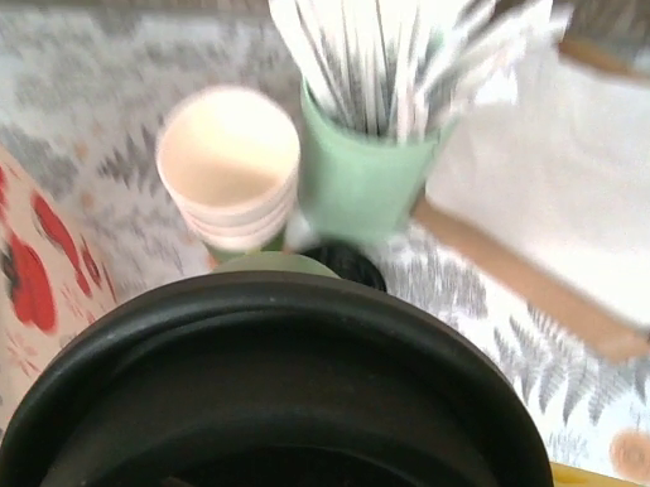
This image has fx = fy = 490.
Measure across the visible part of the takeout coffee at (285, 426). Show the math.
Actual span: about 7.3 cm
Endpoints: (9, 426), (534, 426)
Span in pixels = 534 - 9 = 525 px
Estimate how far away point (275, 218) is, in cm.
32.4
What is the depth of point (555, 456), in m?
0.383
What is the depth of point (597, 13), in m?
0.500
